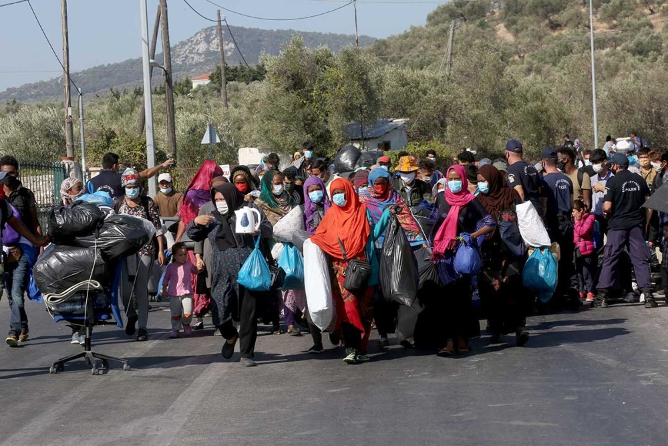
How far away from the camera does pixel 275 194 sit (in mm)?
11125

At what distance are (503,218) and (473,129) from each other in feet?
151

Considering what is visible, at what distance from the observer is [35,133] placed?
153 ft

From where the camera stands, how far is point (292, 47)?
4444 centimetres

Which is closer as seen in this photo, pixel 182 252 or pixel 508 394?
pixel 508 394

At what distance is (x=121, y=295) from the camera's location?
8.95 meters

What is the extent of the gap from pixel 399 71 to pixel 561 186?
152 ft

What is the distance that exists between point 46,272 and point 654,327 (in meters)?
6.47

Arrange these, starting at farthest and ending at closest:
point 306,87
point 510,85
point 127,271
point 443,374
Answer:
point 510,85, point 306,87, point 127,271, point 443,374

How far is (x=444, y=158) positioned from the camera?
46.1m

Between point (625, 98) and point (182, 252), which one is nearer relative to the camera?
point (182, 252)

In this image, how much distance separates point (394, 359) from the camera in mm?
9109

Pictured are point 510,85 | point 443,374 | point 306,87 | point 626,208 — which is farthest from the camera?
point 510,85

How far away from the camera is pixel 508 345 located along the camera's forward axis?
31.6 feet

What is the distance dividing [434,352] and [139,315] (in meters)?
3.45

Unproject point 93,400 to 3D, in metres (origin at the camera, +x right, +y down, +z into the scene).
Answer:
(-1.89, 1.40, 7.59)

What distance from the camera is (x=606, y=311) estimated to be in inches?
481

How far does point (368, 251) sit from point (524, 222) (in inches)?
75.2

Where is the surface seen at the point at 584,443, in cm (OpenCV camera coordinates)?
(153, 134, 586)

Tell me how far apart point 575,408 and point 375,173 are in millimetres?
3477

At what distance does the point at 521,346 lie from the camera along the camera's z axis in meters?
9.55

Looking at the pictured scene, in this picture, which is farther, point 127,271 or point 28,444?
point 127,271

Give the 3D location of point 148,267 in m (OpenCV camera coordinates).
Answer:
(-2.11, 0.51, 10.96)
